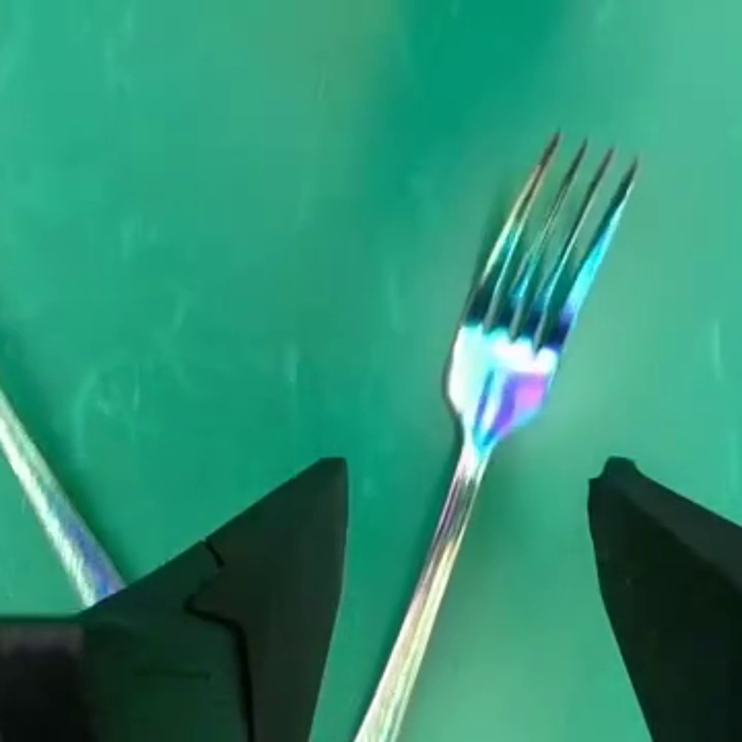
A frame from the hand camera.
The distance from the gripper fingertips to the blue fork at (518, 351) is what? 59 millimetres away.
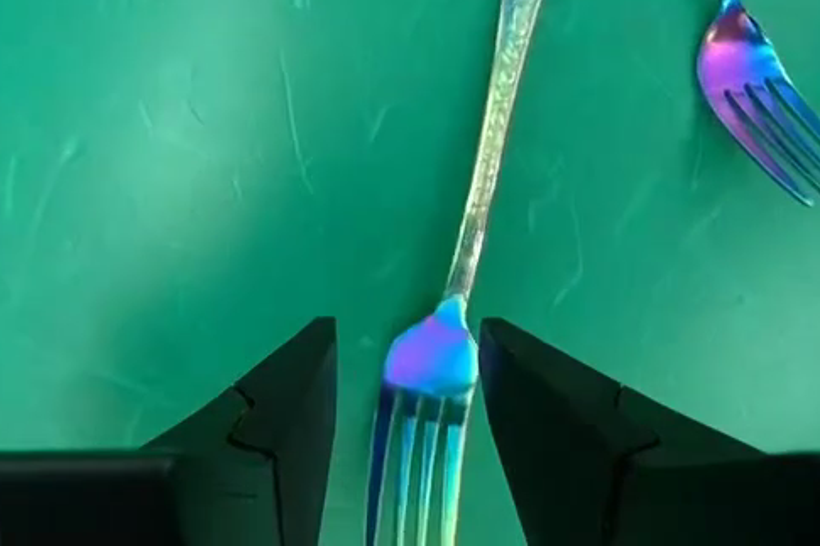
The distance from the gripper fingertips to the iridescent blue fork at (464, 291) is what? 40 millimetres away.
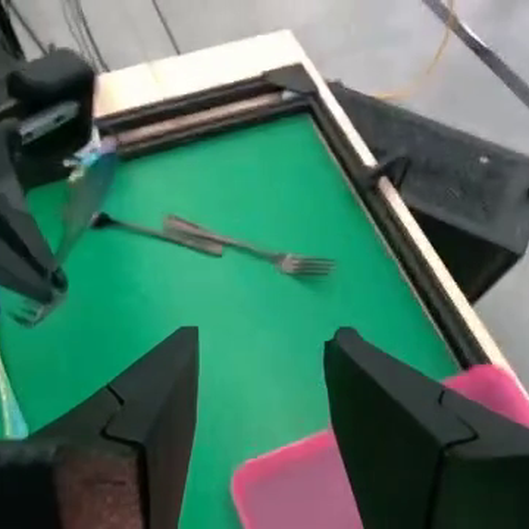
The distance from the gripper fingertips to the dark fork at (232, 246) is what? 442 millimetres away.
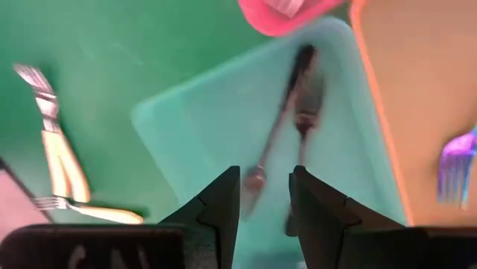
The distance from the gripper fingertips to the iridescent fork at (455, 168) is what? 225 millimetres away.
